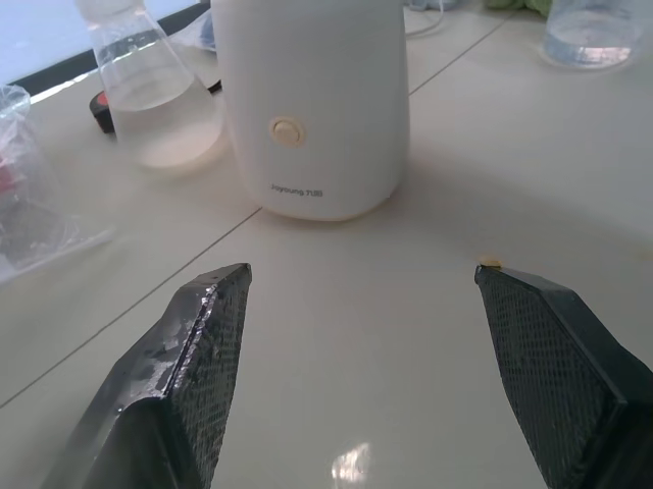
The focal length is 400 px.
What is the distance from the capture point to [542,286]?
7.6cm

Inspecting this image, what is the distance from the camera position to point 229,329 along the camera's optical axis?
80 millimetres

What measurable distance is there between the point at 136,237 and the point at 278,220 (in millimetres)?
118

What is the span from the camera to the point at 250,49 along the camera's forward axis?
215 mm

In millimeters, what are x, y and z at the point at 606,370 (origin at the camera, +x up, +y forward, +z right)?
(-19, 58, 42)

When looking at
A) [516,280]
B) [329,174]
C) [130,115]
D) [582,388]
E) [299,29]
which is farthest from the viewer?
[130,115]

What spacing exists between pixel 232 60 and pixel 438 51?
0.32 metres

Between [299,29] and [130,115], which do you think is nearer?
[299,29]

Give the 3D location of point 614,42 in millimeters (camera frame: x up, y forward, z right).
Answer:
(193, 376, 279)

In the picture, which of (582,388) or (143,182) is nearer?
(582,388)

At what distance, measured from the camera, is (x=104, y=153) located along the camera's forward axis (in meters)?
0.41

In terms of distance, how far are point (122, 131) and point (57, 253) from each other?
0.12 meters

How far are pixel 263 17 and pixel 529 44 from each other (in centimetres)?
36.8

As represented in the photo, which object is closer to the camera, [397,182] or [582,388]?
[582,388]

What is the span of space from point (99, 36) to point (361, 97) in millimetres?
224

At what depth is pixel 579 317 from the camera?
6.8 centimetres

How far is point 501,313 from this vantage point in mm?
89

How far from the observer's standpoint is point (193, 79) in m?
0.35

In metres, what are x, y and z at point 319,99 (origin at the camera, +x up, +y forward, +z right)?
(0.084, 0.232, -0.001)

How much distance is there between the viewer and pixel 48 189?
36.7 centimetres

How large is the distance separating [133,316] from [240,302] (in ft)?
0.72

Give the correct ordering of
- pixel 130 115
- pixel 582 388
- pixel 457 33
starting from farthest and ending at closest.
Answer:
pixel 457 33 → pixel 130 115 → pixel 582 388

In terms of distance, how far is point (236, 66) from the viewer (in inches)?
8.87
